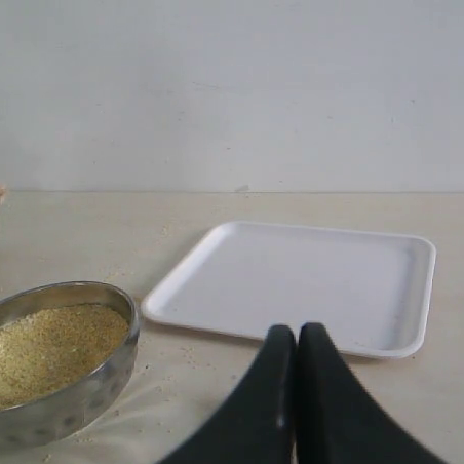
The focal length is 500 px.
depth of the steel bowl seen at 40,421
~31.4 centimeters.
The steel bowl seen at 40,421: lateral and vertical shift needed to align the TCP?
15.7 centimeters left and 15.1 centimeters down.
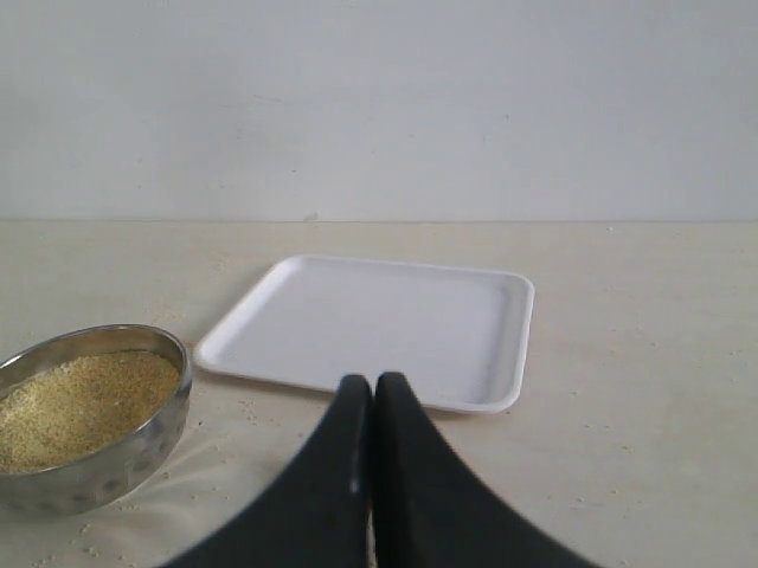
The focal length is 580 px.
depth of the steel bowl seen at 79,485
~31.5 centimeters.
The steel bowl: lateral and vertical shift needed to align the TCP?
15.6 centimeters left and 15.1 centimeters down.
